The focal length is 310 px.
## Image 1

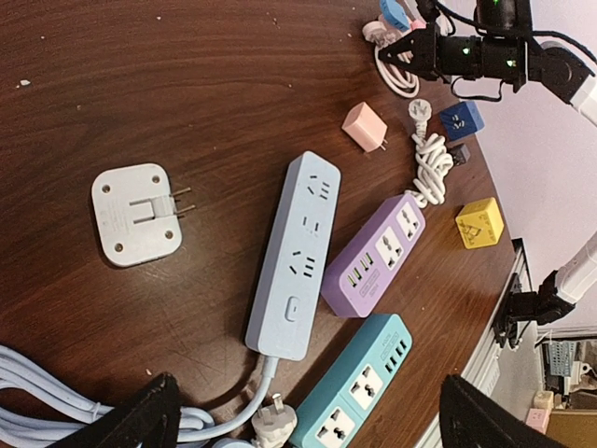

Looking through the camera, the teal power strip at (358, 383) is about 25.4 centimeters away.
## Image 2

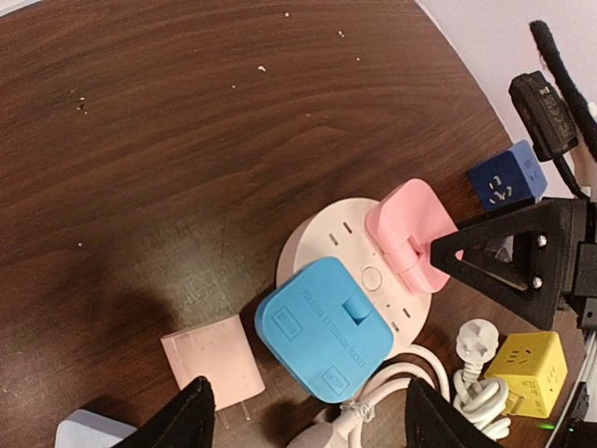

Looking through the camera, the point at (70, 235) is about 14.4 centimeters away.
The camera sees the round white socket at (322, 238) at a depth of 17.5 centimeters.
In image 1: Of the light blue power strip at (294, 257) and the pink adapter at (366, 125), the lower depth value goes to the light blue power strip.
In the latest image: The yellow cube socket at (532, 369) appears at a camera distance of 20.1 centimeters.
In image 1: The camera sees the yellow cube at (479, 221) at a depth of 44.1 centimeters.
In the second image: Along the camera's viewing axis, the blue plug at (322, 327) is 14.5 centimeters out.
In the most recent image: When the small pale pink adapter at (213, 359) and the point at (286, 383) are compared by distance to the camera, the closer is the small pale pink adapter at (213, 359).
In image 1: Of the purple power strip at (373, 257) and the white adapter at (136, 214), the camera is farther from the purple power strip.
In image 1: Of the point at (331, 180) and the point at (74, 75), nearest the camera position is the point at (74, 75).
